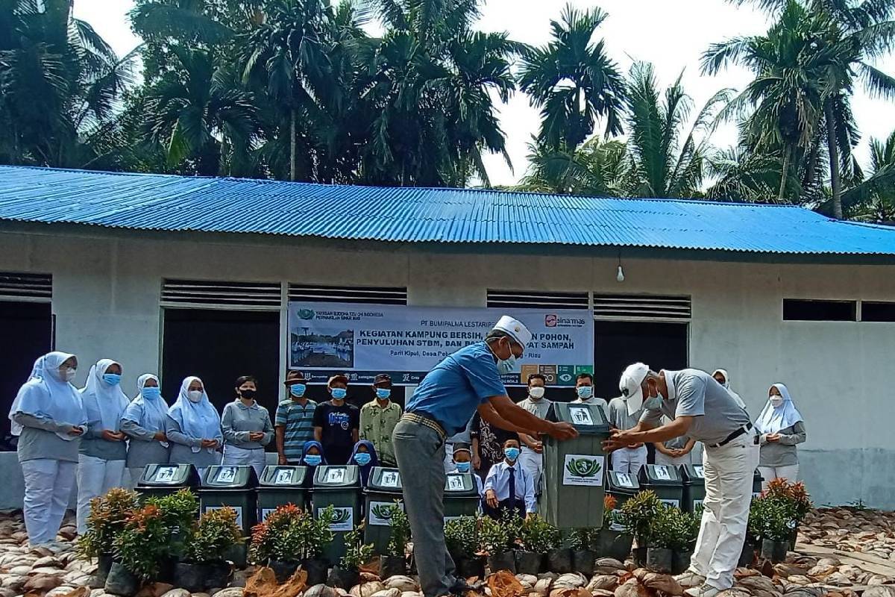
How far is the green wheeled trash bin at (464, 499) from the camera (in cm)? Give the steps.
Opposite edges: (462, 473), (462, 516)
Actual size ≈ 32.3 cm
Apparent size = 516 - 473 = 43 px
Focal length ≈ 820 px
Depth = focal length × actual size / apparent size = 820 × 32.3 / 43 = 616.0 cm
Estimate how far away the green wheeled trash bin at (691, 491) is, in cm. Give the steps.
Opposite edges: (689, 464), (694, 512)
Actual size ≈ 40.0 cm
Apparent size = √((694 - 689)² + (512 - 464)²) = 48 px
Depth = focal length × actual size / apparent size = 820 × 40.0 / 48 = 683.3 cm
